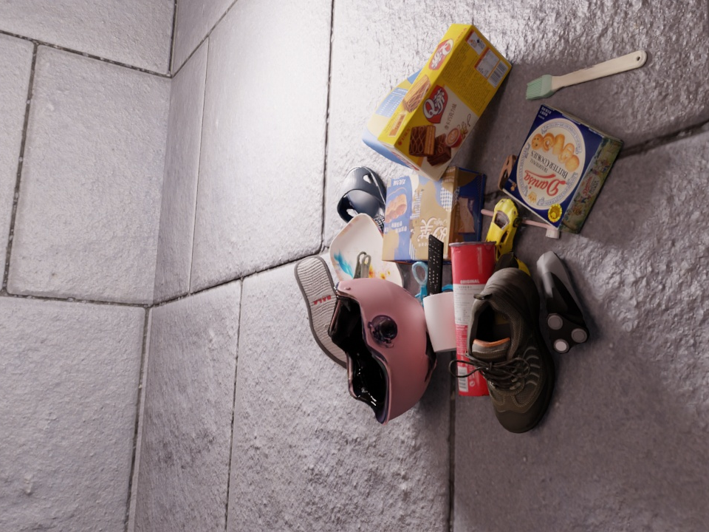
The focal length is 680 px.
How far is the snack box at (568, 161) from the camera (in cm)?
96.9
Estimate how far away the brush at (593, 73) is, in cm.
97.6
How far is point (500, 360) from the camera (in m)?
0.862
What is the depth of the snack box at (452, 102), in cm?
109.6
